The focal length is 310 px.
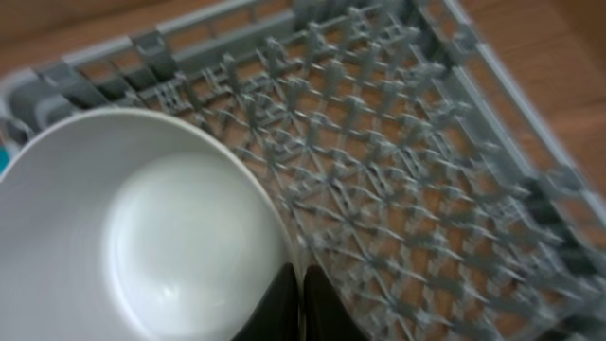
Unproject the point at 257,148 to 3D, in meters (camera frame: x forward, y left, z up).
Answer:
(0.390, 0.055, 0.026)

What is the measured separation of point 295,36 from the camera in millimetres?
414

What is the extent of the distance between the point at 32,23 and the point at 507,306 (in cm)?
68.0

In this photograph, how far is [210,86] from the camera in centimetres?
40.4

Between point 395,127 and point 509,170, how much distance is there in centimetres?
14.3

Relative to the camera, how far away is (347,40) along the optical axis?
1.385ft

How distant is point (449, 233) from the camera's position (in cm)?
36.9

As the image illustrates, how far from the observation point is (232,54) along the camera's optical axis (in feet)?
1.304

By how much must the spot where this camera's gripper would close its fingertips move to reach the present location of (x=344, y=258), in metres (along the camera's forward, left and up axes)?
(0.263, -0.051, -0.069)

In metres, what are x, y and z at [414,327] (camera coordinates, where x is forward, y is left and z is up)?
(0.343, -0.128, -0.178)

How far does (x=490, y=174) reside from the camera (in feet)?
1.254

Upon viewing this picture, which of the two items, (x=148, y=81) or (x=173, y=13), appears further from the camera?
(x=173, y=13)

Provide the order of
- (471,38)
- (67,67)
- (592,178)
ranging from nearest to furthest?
(67,67) < (471,38) < (592,178)

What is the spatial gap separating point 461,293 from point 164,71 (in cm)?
43.7

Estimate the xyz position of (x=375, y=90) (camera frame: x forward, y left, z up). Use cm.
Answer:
(41.9, -10.2, 10.7)

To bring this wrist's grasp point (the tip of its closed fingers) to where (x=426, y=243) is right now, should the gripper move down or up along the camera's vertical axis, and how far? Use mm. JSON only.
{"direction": "down", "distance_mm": 54}

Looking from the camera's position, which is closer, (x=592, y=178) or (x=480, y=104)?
(x=480, y=104)

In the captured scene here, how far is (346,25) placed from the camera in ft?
1.376

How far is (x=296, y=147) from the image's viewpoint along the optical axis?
0.392 m

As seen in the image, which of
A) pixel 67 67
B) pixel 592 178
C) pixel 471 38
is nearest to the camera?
pixel 67 67

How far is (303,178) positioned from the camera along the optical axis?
1.248 feet

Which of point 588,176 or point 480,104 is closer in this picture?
point 480,104

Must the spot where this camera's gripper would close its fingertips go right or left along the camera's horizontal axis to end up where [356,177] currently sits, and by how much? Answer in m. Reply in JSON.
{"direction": "right", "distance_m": 0.071}

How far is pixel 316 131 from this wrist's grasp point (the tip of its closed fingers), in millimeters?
302

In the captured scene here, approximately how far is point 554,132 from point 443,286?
0.899 feet

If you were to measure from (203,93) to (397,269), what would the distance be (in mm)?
328

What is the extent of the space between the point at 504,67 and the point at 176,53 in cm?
45.4
